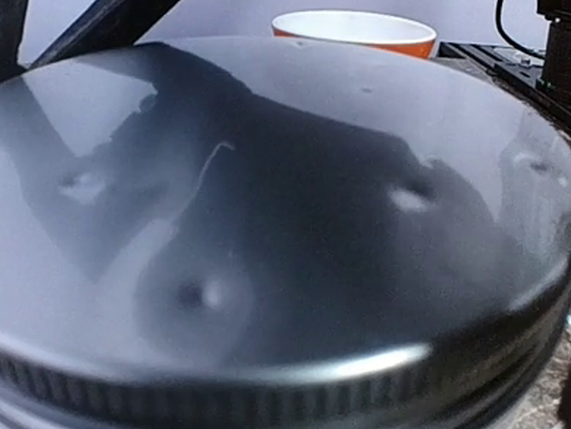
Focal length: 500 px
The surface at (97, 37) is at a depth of 9 cm.
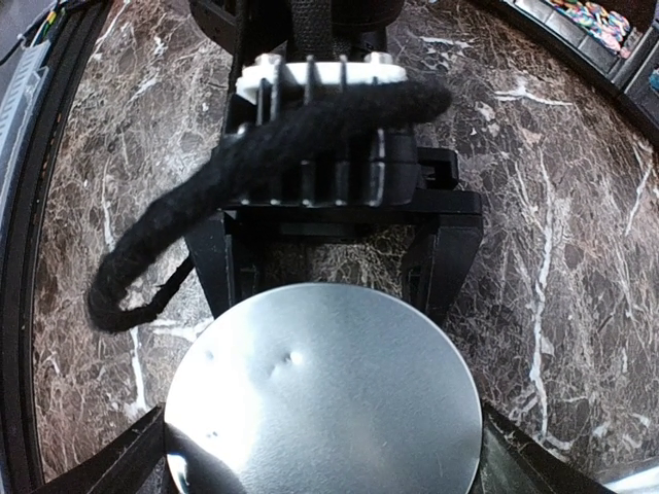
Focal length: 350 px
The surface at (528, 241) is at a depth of 19 cm.
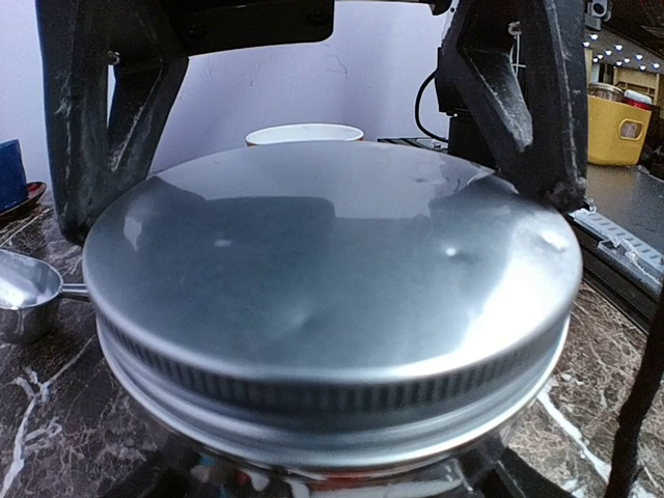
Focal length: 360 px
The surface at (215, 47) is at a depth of 10 cm.
